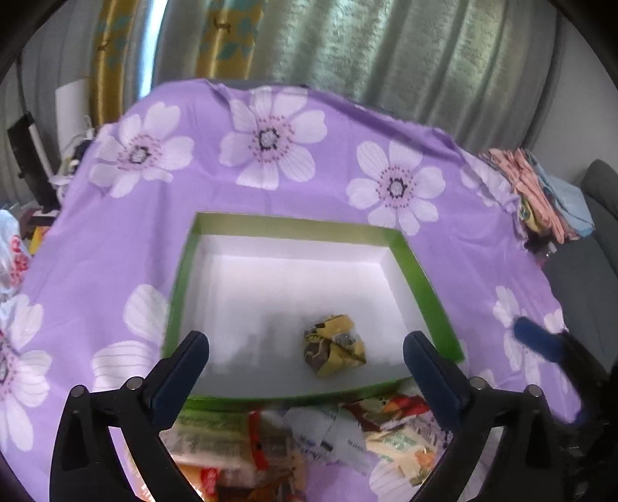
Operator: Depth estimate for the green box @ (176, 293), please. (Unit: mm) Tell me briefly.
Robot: 182 millimetres, roughly.
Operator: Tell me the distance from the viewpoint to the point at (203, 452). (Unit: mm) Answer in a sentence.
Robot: It's 117 millimetres away.
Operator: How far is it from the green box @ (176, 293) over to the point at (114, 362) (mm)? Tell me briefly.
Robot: Just about 114 millimetres.
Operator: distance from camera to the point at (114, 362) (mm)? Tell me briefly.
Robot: Roughly 168 millimetres from the viewpoint.
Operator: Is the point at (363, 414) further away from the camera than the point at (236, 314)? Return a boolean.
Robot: false
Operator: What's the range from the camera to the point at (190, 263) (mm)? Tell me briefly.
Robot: Estimated at 229 millimetres.
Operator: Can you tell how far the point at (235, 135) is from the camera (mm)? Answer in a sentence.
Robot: It's roughly 410 millimetres from the lens.
